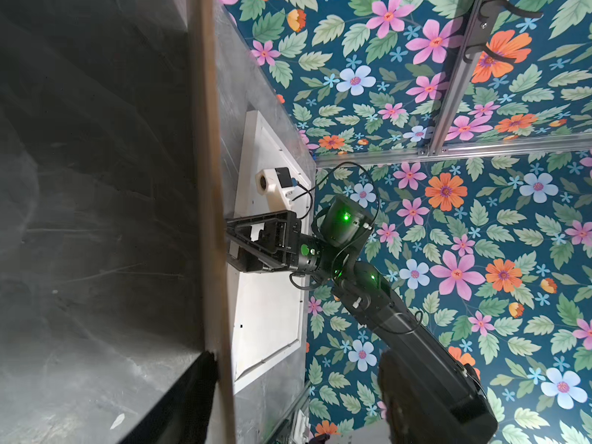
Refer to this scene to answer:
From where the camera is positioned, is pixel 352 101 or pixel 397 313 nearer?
pixel 397 313

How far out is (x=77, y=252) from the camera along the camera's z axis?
0.686 ft

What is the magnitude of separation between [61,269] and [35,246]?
2.4cm

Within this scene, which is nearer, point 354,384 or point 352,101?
point 352,101

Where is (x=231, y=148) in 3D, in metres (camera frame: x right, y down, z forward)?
(-0.106, -0.112, 0.414)

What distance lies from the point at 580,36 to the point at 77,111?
742 mm

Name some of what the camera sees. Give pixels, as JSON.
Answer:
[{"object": "board", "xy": [211, 191]}]

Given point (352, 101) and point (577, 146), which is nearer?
point (352, 101)

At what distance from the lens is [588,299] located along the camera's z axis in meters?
0.633

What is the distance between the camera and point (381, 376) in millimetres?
95

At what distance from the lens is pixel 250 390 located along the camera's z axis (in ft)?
1.533

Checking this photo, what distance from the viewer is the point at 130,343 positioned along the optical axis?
0.820ft

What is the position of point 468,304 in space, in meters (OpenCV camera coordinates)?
(0.515, 0.230, 0.720)

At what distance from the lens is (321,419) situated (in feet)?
2.636

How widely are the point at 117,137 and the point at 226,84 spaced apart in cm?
21.7

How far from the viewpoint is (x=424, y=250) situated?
0.790 m

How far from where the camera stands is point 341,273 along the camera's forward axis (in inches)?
14.65

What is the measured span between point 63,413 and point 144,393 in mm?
75
